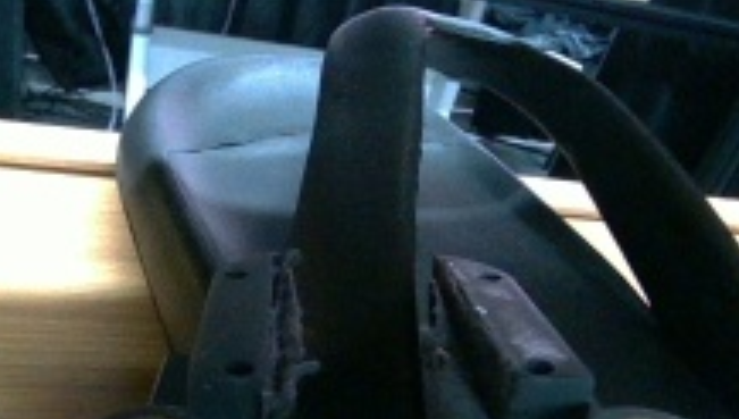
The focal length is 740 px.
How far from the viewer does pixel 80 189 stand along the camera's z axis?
0.20 m

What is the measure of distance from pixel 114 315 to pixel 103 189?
0.184 feet

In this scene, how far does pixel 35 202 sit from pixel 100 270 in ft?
0.11

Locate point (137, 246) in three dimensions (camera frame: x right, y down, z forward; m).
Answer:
(-0.057, 0.009, 0.177)

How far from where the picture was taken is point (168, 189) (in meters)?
0.18

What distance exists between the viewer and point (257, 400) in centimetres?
7.3

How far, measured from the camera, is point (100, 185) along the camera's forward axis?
0.21m

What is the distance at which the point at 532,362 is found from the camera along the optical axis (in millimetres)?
78

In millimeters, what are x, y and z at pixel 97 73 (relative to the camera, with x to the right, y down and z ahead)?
(-704, -352, 1887)

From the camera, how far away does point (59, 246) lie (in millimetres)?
180

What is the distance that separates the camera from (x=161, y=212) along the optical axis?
0.568 ft

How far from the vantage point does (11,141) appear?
21.1cm

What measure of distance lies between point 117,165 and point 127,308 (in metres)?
0.05

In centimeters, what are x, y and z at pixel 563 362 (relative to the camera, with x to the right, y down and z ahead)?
(2.0, 1.6, 7.8)

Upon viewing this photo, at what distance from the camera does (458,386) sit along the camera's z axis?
0.09 m
